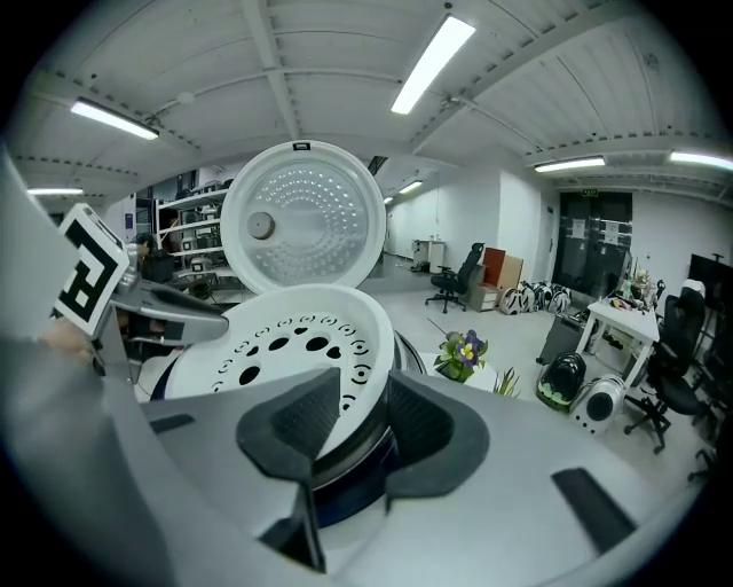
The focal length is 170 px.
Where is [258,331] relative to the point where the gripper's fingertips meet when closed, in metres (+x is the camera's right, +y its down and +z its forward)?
(-0.142, 0.010, 0.106)

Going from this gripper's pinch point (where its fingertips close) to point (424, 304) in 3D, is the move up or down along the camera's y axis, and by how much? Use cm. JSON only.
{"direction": "down", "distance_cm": 24.7}

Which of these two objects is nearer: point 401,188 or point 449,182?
point 449,182

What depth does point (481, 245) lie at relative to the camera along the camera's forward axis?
2.315 metres

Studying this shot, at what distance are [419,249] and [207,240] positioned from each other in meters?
4.411

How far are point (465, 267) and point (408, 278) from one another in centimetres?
132.4

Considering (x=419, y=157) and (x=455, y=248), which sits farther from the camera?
(x=455, y=248)

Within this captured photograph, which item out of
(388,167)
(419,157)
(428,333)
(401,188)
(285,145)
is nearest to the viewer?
(285,145)

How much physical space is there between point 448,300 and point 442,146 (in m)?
2.812

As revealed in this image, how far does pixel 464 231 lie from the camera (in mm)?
3122

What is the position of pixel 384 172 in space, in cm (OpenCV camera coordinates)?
(48.7, -300.3, 407.2)

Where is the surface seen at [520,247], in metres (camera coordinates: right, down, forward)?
(2.843, -0.720, 2.507)

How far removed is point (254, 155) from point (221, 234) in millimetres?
3610

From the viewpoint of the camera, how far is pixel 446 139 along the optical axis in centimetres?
222.6

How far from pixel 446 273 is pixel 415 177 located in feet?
10.031

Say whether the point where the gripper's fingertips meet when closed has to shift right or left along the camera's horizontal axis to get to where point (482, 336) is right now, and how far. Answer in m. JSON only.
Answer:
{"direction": "right", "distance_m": 1.414}

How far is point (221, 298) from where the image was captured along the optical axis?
2454 millimetres

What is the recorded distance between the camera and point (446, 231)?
11.993 feet

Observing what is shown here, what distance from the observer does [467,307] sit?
2.578 metres

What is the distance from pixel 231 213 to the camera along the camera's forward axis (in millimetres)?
224

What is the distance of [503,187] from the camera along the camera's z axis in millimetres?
2169

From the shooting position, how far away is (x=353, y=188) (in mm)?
254

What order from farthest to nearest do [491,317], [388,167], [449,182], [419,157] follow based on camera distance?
1. [388,167]
2. [449,182]
3. [419,157]
4. [491,317]

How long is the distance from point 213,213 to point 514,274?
5142 mm

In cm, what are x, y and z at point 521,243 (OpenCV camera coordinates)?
(287.0, -78.5, 249.4)

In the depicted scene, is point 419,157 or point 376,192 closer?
point 376,192

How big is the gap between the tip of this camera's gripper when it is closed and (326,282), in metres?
0.197
